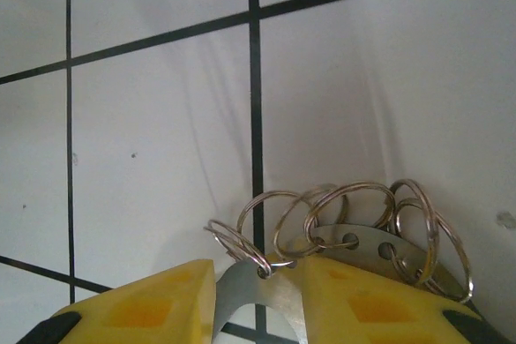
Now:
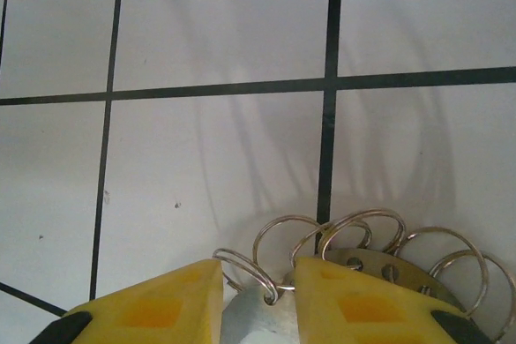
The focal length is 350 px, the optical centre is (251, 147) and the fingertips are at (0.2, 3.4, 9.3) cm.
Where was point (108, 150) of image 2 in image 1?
[73, 114]
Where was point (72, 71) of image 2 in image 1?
[36, 45]
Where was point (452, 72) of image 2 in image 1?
out of view
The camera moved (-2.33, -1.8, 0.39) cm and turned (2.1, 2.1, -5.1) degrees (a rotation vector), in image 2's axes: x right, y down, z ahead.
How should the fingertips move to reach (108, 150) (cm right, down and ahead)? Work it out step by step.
Match in image 1: (73, 114)
Lens distortion: small
Without the rotation = (73, 114) rotated by (-2.1, -2.1, 5.1) degrees = (60, 110)
Parallax in x = 60 − 108 = -48 px
Pixels from centre = 60 − 251 = -191 px
Depth = (focal length × move right − pixels from centre × move ahead) ÷ parallax = (350 × (-2.33) − (-191) × 0.39) ÷ (-48) = (-815.5 − (-74.49)) ÷ (-48) = -741.01 ÷ (-48) = 15.4 cm
Right of the camera = (x − centre x) × depth ÷ focal length = (108 − 251) × 15.4 ÷ 350 = -6.3 cm
Down from the camera = (y − centre y) × depth ÷ focal length = (150 − 147) × 15.4 ÷ 350 = 0.1 cm
Offset = (right, down, depth) − fingertips = (-6.3, 0.1, 15.4) − (0.2, 3.4, 9.3) = (-6.5, -3.3, 6.1) cm
Between the fingers? no
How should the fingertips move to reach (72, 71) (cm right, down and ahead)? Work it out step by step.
Match in image 1: (36, 45)
Lens distortion: small
Without the rotation = (36, 45) rotated by (-2.1, -2.1, 5.1) degrees = (30, 37)
Parallax in x = 30 − 72 = -42 px
Pixels from centre = 30 − 251 = -221 px
Depth = (focal length × move right − pixels from centre × move ahead) ÷ parallax = (350 × (-2.33) − (-221) × 0.39) ÷ (-42) = (-815.5 − (-86.19)) ÷ (-42) = -729.31 ÷ (-42) = 17.4 cm
Right of the camera = (x − centre x) × depth ÷ focal length = (72 − 251) × 17.4 ÷ 350 = -8.9 cm
Down from the camera = (y − centre y) × depth ÷ focal length = (71 − 147) × 17.4 ÷ 350 = -3.8 cm
Offset = (right, down, depth) − fingertips = (-8.9, -3.8, 17.4) − (0.2, 3.4, 9.3) = (-9.1, -7.2, 8.1) cm
Between the fingers? no
